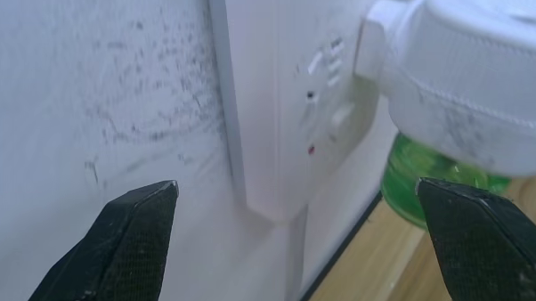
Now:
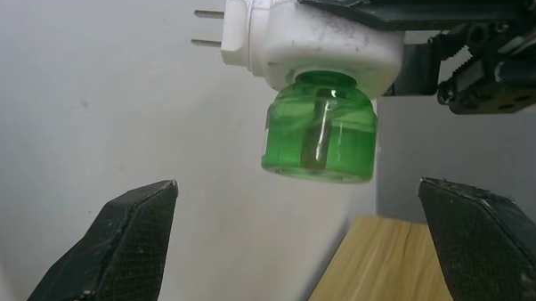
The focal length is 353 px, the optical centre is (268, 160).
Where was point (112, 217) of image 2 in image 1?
on the gripper
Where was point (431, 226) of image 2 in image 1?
on the gripper
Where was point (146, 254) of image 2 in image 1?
on the gripper
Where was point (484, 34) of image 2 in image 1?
out of view
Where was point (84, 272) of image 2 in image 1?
on the gripper
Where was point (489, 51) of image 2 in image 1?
out of view
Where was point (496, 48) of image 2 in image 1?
out of view
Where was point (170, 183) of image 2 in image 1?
on the gripper
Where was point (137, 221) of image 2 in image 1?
on the gripper
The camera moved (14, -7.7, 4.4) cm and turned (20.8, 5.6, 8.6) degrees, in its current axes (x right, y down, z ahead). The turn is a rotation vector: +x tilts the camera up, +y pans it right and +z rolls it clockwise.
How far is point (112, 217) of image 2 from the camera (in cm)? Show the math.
Same point in image 1: it moves with the camera, so can't triangulate
Depth ≈ 7.4 cm
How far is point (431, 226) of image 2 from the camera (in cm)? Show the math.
Same point in image 1: it moves with the camera, so can't triangulate
Depth ≈ 9.6 cm
